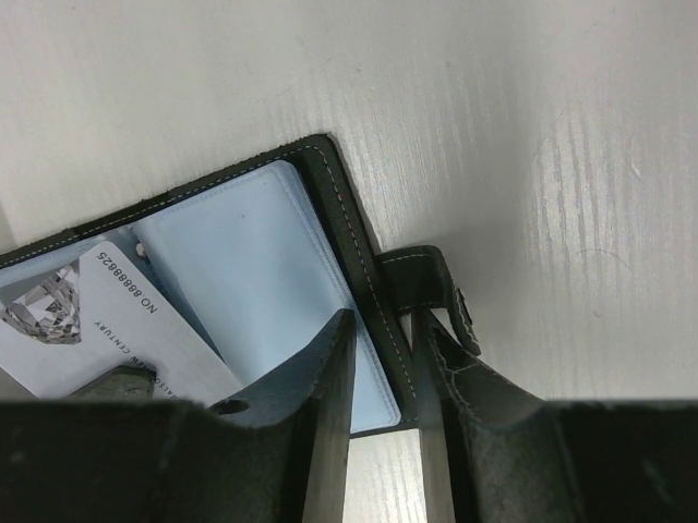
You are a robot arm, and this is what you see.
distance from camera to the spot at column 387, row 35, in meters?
It's 0.126 m away.

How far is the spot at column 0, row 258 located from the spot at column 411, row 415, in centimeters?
I get 16.5 cm.

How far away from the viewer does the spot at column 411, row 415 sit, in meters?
About 0.157 m from the camera.

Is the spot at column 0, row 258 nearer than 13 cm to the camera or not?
No.

